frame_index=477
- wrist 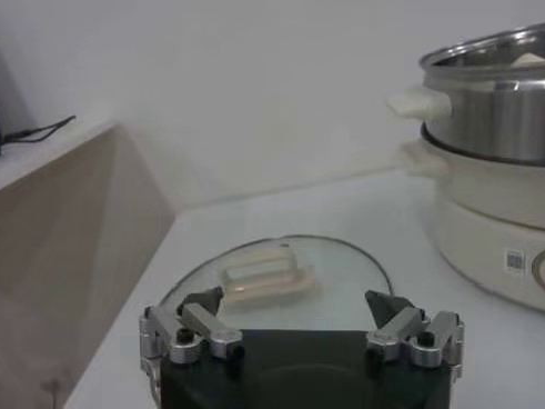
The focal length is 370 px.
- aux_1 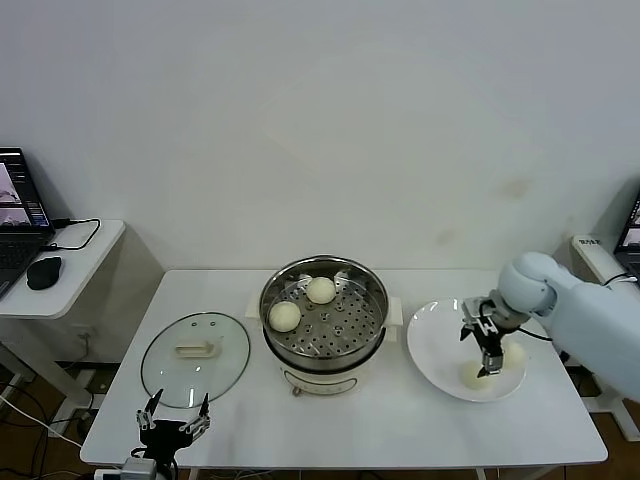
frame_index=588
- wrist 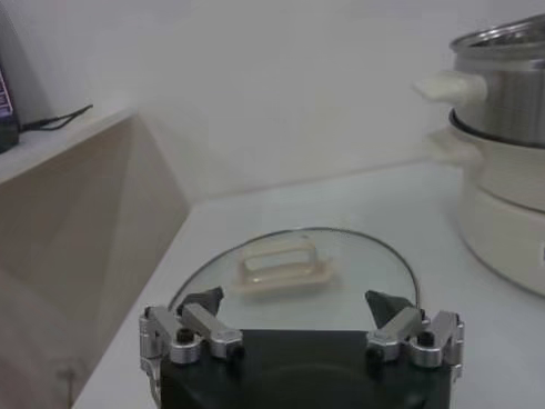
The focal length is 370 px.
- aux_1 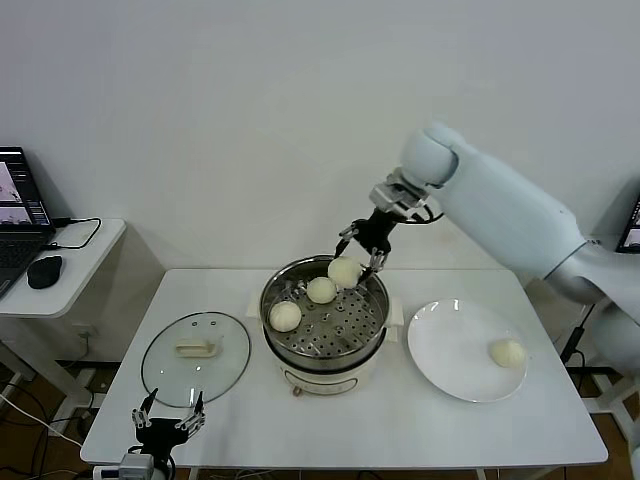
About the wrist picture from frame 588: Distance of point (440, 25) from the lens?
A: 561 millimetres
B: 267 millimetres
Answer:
A
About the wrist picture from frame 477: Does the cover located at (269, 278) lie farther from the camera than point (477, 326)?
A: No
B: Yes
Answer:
B
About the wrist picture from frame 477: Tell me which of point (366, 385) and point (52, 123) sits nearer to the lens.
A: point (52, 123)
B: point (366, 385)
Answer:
B
